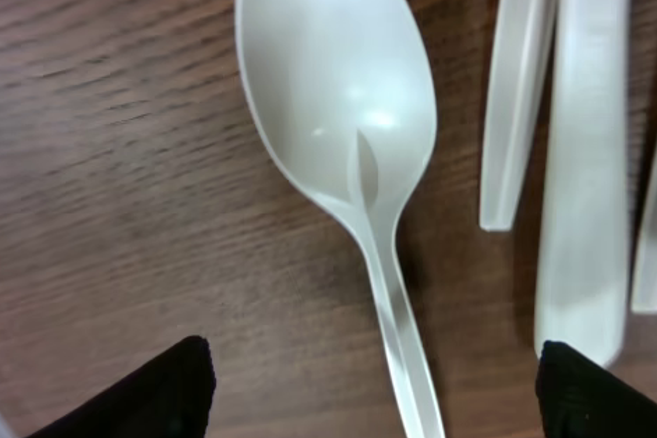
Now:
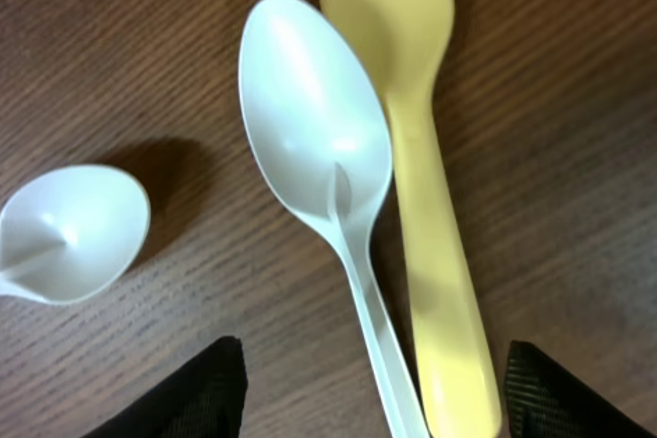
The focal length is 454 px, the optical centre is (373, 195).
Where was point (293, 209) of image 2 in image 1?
moved
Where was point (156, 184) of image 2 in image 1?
out of view
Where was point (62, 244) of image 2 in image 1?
out of view
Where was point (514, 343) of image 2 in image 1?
on the gripper
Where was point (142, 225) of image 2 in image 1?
out of view
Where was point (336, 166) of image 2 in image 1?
moved
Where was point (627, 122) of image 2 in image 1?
out of view
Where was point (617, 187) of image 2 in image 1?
out of view
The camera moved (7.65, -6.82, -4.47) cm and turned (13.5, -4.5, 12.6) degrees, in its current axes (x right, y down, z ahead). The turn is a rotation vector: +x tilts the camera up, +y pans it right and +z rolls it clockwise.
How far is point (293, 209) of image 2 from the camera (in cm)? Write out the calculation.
In image 1: it moved, so can't triangulate
Depth by eye ≈ 12.2 cm
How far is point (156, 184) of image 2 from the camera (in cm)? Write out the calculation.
In image 1: out of view, so can't triangulate
Depth by eye ≈ 13.6 cm
